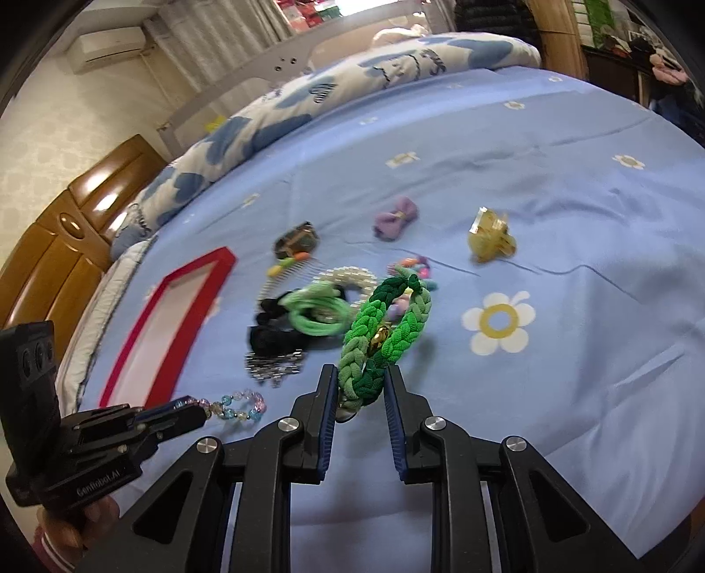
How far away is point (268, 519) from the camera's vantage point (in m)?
0.043

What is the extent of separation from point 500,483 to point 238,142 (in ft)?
3.438

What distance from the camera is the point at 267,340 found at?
0.672ft

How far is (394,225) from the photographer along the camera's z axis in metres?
0.248

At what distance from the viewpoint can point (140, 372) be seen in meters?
0.308

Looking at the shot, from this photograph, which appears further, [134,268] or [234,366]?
[134,268]

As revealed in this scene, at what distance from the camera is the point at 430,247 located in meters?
0.225

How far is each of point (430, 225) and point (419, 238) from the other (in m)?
0.020

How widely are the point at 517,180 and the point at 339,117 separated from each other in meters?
0.663

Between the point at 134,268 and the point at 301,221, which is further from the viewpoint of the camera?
the point at 134,268

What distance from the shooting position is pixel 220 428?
187 mm

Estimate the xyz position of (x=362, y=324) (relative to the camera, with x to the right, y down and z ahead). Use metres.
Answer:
(0.002, 0.010, 0.132)

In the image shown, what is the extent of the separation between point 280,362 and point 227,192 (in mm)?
645

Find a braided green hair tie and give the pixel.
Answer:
[388,326]

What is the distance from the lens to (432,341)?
0.167 meters

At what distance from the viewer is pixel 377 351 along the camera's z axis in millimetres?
130

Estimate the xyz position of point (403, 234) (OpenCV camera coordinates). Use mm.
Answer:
(43, -65, 250)

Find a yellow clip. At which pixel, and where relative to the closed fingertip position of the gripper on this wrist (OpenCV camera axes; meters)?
(489,240), offset (0.095, -0.082, 0.050)

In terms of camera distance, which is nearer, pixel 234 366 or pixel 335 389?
pixel 335 389
